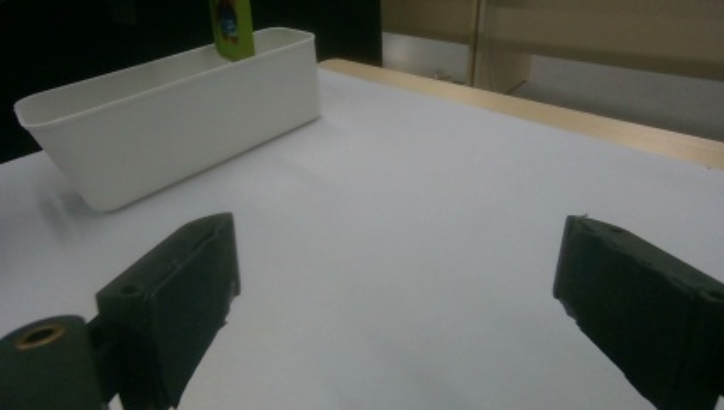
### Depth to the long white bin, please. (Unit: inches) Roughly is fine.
13

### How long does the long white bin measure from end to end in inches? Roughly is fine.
10

